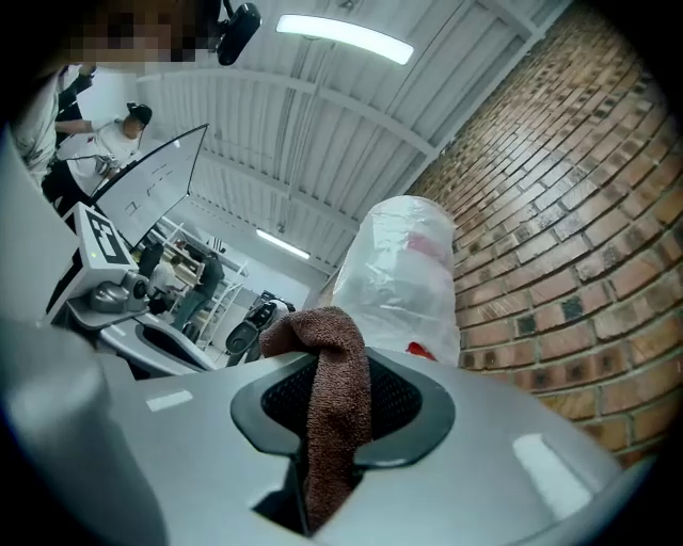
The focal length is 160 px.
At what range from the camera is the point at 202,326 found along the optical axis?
2291 mm

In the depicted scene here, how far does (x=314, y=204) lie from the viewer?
2.480 m

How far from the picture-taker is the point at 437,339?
0.693 feet

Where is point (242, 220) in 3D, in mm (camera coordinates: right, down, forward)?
(-2505, -1199, 3530)

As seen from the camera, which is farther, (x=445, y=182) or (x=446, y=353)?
(x=445, y=182)

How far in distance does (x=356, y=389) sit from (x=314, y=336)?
3.8cm

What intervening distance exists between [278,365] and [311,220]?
3.032 meters

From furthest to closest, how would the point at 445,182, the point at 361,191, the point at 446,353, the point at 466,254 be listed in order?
the point at 361,191 → the point at 445,182 → the point at 466,254 → the point at 446,353

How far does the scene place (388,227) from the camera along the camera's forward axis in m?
0.337

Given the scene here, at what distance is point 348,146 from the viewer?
5.590ft

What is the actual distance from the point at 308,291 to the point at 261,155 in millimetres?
3154

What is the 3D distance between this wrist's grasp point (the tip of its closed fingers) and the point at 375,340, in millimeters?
126

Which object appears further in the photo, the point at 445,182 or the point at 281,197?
the point at 281,197

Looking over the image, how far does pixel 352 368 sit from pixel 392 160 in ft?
7.158

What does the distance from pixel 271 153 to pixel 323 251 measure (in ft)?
7.101

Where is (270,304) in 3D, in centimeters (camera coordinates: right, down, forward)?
(-99.9, 49.3, 206.0)

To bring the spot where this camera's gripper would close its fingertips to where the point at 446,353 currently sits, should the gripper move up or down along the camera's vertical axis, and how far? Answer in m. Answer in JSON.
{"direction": "down", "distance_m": 0.079}

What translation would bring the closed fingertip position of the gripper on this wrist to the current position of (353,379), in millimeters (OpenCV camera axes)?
(12, 2, -35)

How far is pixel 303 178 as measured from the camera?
225.2 cm

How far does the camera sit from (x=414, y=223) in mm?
330

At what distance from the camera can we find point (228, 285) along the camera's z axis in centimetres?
292.0

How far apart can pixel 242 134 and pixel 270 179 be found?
0.852 meters

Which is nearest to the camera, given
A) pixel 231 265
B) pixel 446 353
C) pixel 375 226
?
pixel 446 353

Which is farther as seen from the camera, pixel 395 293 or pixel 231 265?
pixel 231 265

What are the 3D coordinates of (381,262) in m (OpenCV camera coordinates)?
(0.067, -0.010, 0.282)

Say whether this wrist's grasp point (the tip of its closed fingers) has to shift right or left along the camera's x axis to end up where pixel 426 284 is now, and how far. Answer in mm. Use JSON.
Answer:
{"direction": "right", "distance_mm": 142}

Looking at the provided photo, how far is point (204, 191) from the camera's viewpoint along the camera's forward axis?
9.842ft
